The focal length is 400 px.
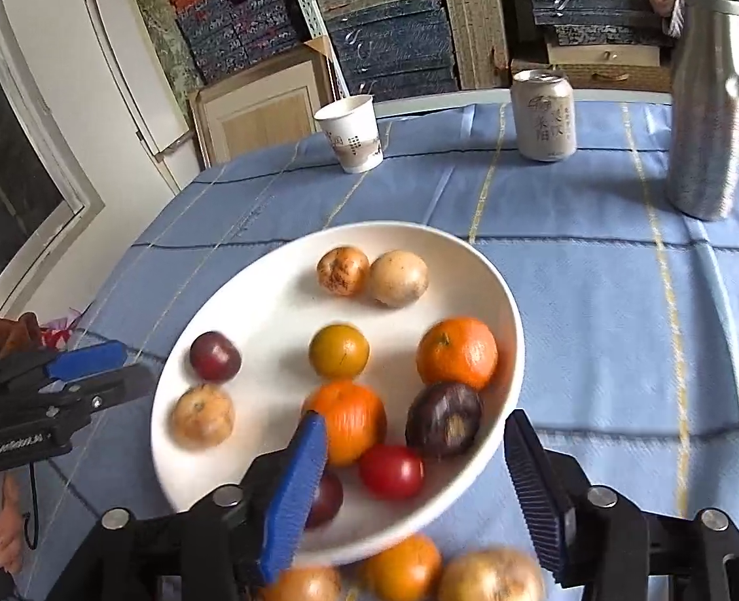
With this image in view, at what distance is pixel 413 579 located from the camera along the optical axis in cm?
14.1

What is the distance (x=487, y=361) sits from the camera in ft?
0.65

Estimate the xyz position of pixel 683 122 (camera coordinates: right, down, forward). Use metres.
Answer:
(0.244, -0.148, 0.227)

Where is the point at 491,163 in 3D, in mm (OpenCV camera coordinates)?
(128, -148, 402)

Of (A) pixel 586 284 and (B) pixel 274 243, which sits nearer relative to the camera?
(A) pixel 586 284

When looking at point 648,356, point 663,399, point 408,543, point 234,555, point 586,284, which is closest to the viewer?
point 234,555

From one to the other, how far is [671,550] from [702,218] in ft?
1.06

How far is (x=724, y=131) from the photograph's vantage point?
0.646ft

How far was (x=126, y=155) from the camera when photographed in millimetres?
1244

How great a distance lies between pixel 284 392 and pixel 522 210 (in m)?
0.25

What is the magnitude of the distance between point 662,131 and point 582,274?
0.911ft

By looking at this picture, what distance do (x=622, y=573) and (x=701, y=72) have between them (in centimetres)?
32.5

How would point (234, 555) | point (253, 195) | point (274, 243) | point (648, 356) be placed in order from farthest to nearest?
point (253, 195) → point (274, 243) → point (648, 356) → point (234, 555)

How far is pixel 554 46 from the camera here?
0.91 metres

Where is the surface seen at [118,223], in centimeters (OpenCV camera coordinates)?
(-92.6, -28.4, 125.1)

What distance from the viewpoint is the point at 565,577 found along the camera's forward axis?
0.193 feet

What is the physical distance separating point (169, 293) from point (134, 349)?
81 mm

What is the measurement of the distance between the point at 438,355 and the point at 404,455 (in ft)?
0.18

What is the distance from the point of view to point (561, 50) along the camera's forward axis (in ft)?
2.98

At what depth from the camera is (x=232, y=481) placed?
226 millimetres

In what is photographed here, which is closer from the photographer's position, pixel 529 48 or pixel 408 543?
pixel 408 543

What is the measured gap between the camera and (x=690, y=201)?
0.835 feet

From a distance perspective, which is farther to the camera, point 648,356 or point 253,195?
point 253,195
